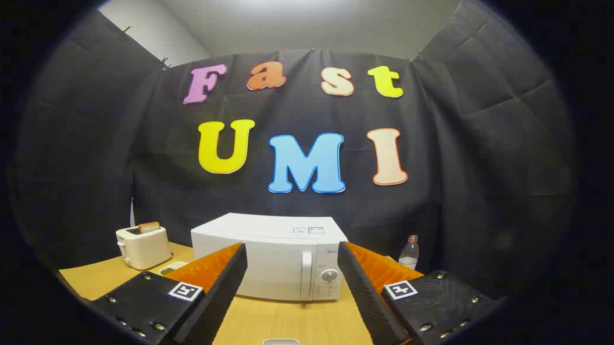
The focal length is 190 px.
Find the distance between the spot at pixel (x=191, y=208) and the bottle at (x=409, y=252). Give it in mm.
947mm or so.

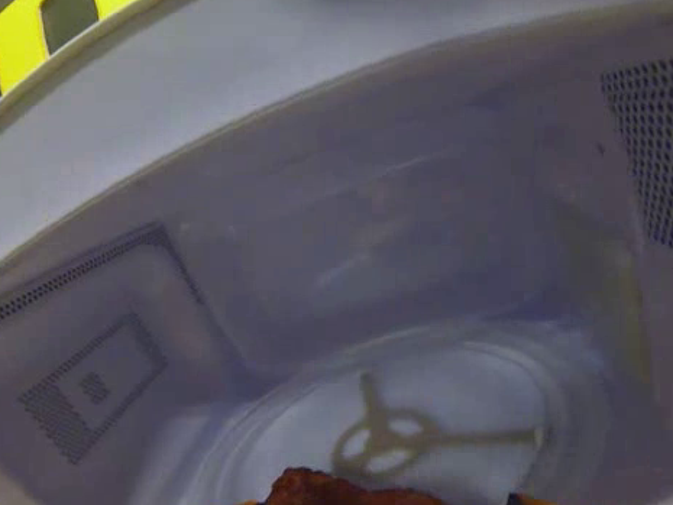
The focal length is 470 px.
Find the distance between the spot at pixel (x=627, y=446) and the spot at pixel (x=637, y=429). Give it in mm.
9mm or so.

